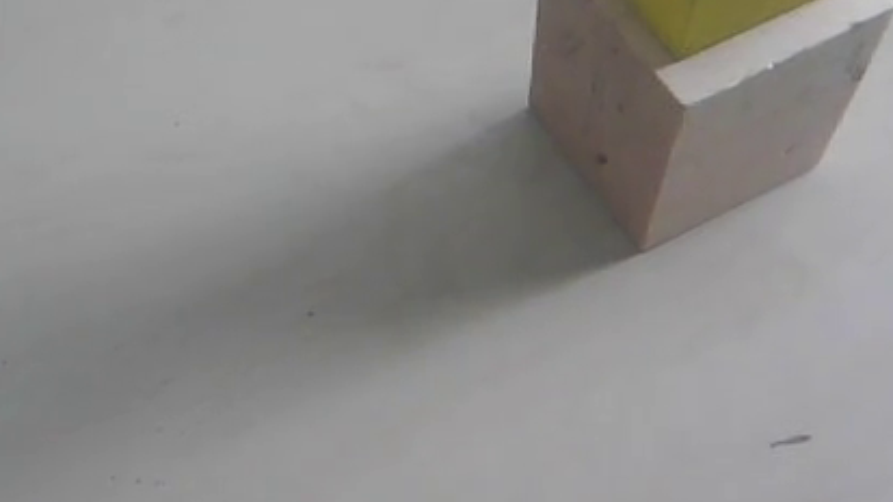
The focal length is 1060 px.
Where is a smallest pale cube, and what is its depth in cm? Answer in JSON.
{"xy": [677, 141], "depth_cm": 32.4}
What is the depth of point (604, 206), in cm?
38.7
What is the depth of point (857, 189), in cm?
39.2
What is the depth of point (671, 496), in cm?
33.6
